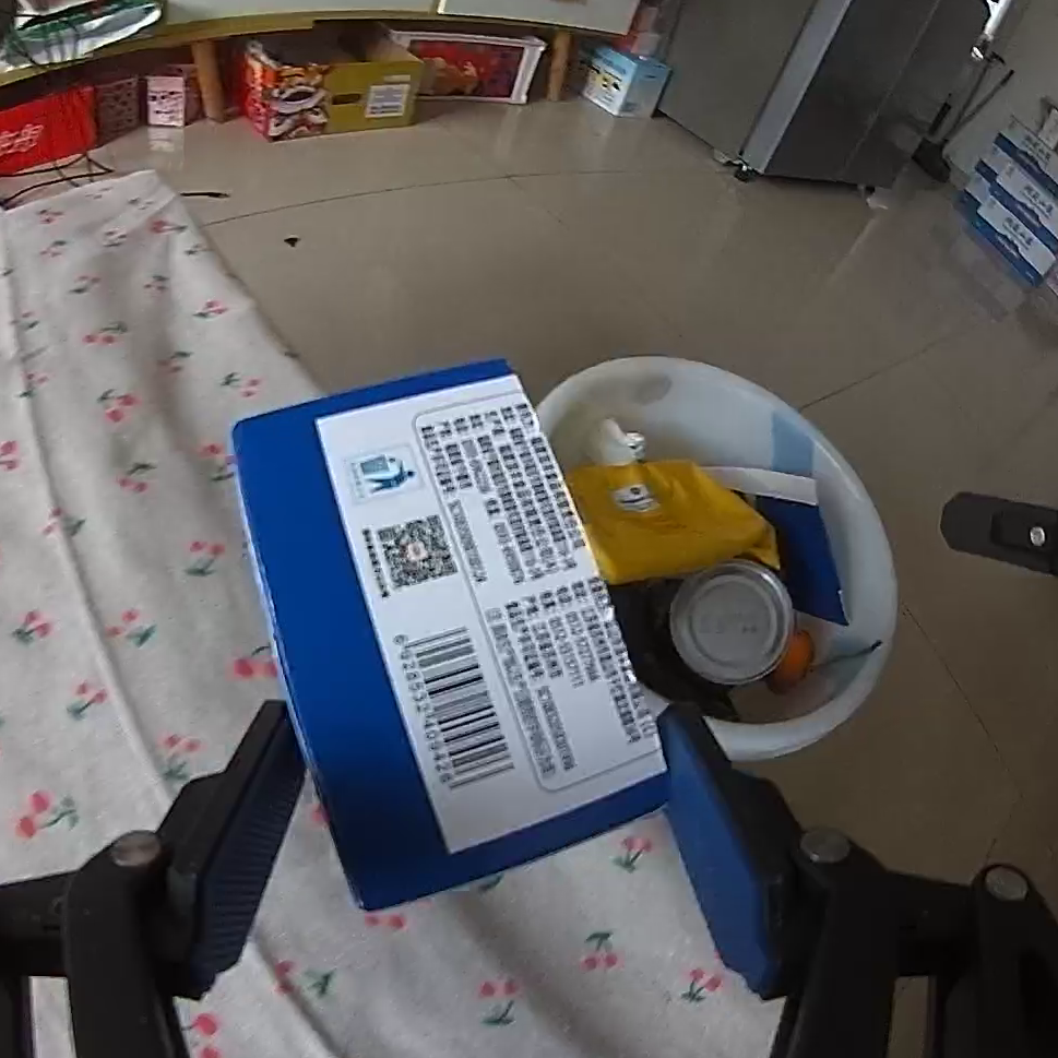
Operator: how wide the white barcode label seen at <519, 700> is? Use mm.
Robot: I'd estimate 39 mm.
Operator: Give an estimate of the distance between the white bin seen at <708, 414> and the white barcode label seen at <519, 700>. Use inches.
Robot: About 10.5 in, straight-line.
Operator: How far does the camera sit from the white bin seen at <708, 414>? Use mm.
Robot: It's about 326 mm away.
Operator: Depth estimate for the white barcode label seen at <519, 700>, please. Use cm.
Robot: Looks like 10.4 cm.
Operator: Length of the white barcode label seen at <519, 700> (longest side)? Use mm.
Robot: That's around 76 mm.
